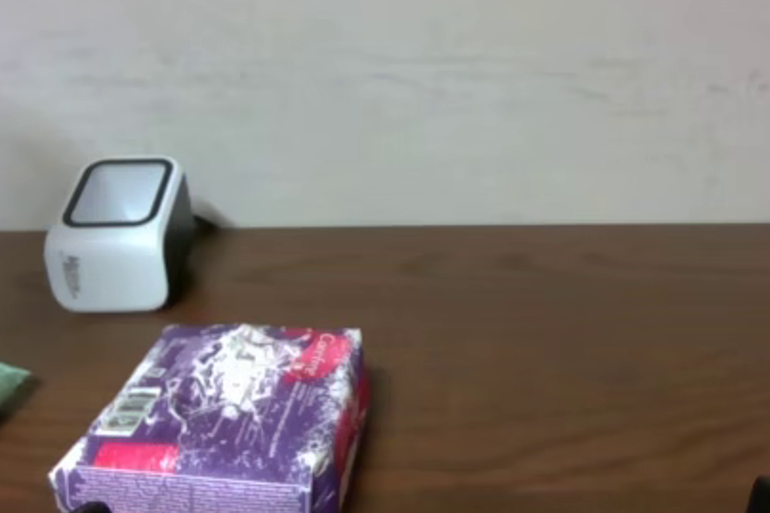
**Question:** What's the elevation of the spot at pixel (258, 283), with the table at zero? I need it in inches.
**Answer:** 0.0 inches.

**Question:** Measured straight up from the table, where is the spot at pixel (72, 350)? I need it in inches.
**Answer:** 0.0 inches.

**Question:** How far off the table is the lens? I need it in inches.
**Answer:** 9.5 inches.

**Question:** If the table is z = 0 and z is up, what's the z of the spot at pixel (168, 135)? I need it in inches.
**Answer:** 3.6 inches.

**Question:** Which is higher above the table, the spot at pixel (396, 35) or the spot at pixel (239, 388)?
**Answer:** The spot at pixel (396, 35).

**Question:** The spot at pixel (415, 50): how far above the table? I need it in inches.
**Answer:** 6.3 inches.

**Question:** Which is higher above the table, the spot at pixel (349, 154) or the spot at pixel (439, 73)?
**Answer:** The spot at pixel (439, 73).

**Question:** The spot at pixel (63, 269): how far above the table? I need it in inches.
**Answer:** 1.5 inches.

